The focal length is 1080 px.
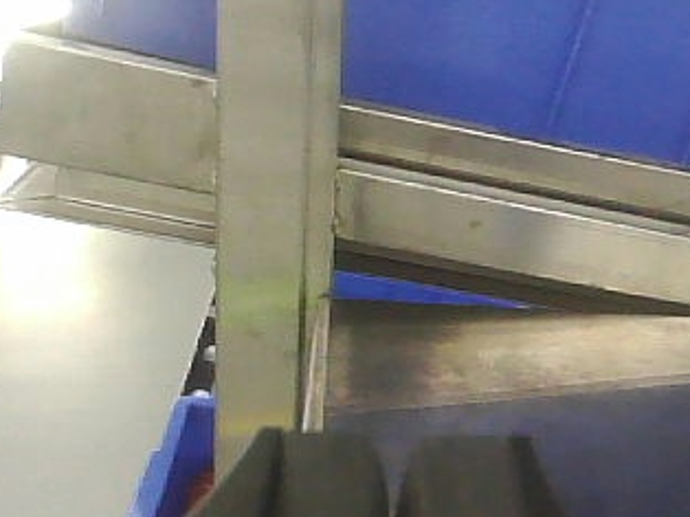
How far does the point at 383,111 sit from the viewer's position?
23.61 inches

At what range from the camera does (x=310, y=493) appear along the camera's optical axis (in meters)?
0.102

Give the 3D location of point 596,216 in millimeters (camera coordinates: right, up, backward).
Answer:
(138, 23, -596)

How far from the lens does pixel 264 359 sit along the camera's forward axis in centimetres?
58.5

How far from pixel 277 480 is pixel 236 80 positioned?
0.451 meters

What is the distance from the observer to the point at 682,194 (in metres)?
0.617

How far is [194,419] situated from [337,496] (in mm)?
881

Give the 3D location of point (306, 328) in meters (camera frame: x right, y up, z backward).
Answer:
(-0.021, -0.037, -0.576)

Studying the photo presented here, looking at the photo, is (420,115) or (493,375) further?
(420,115)

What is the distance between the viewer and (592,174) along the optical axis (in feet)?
1.999

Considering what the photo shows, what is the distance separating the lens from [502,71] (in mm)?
669

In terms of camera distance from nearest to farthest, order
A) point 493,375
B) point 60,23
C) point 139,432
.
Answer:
1. point 493,375
2. point 60,23
3. point 139,432

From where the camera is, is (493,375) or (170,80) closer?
(493,375)

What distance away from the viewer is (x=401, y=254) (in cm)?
58.4

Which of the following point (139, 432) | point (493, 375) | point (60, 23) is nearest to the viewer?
point (493, 375)

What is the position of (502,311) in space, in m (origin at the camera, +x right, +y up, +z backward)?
(0.083, -0.028, -0.575)

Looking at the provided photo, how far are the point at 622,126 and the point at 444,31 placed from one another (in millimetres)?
136

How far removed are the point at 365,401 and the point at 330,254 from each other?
125 millimetres

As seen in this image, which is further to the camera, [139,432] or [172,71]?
[139,432]

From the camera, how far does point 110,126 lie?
23.34 inches

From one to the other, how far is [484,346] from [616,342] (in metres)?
0.072

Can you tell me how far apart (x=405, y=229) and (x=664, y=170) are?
159mm

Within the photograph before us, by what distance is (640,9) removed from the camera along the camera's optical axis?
669mm
